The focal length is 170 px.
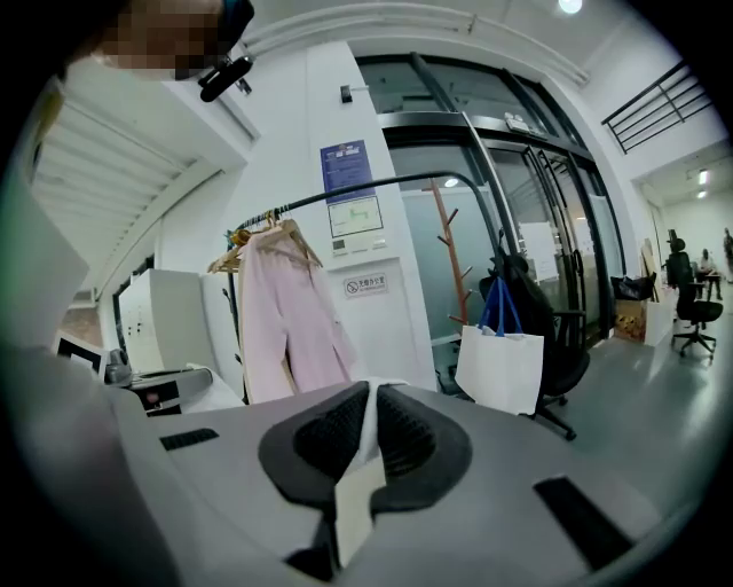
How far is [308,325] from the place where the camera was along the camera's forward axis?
54.4 centimetres

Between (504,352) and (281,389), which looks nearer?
(281,389)

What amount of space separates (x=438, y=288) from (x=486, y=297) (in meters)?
0.373

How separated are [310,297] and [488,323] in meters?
0.680

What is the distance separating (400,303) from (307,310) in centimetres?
56.4

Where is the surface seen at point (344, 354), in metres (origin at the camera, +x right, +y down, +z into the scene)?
(-0.130, 0.269, 0.768)

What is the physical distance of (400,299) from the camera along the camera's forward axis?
98.6 centimetres

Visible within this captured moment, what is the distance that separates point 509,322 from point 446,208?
1.161 metres

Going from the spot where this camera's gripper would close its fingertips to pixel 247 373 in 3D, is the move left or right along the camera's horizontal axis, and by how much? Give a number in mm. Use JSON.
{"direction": "left", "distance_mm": 284}

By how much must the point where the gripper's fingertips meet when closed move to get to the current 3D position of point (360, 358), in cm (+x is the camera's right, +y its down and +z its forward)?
(-6.5, 31.3, 88.3)

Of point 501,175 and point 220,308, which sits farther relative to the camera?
point 501,175

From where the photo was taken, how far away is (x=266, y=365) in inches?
13.32

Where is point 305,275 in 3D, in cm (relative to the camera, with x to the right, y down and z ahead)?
(-26.0, -8.0, 64.3)

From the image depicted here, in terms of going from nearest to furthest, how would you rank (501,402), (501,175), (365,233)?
(501,402) → (365,233) → (501,175)

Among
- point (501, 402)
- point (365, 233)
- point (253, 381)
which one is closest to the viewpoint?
point (253, 381)

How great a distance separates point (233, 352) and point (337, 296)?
0.890 m

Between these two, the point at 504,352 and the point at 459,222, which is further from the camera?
the point at 459,222

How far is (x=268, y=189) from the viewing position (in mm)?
977

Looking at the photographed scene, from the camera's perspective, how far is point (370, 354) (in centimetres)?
98.8

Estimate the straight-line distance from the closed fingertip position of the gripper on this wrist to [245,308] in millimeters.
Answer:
372

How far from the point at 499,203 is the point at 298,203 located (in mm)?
1619

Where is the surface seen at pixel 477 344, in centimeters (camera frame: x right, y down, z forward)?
(37.6, 17.4, 55.8)

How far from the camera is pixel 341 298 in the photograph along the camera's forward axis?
1002 mm

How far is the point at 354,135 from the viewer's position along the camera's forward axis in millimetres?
933

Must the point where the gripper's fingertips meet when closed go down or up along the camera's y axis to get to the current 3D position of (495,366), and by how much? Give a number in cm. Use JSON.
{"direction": "down", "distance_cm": 17.1}

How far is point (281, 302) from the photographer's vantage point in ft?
1.405

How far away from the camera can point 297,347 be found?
0.435m
